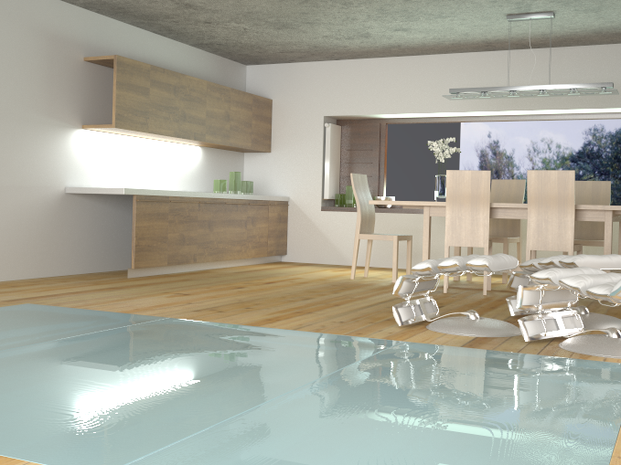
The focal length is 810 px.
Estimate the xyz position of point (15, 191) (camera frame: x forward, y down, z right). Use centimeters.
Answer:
(667, -34, -246)

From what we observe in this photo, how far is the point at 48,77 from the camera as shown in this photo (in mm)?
6968

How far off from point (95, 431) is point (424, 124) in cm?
780

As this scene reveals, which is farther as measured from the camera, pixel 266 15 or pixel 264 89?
pixel 264 89

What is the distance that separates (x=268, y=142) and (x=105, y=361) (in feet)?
22.2

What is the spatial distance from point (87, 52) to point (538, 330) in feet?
16.5

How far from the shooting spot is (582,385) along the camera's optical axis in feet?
10.6

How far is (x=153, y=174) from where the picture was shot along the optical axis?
27.7ft

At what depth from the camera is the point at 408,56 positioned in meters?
9.30

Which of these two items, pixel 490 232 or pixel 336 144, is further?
pixel 336 144

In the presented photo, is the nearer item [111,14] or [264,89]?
[111,14]

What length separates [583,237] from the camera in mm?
8033

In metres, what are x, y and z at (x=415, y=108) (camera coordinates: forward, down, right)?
(9.28, -1.42, 1.20)

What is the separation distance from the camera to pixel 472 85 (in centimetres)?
901

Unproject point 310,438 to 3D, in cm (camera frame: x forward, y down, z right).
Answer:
(238, 60, 0)

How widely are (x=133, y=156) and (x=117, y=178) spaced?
336mm

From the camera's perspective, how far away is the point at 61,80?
7.13 m

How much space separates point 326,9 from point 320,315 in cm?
329

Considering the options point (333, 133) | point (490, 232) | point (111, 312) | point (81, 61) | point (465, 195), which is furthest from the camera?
point (333, 133)

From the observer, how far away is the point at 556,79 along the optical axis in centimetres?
864

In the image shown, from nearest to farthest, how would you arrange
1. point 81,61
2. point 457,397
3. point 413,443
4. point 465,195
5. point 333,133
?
point 413,443 → point 457,397 → point 465,195 → point 81,61 → point 333,133

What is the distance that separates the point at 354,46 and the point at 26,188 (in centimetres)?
389

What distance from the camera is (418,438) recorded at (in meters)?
2.41
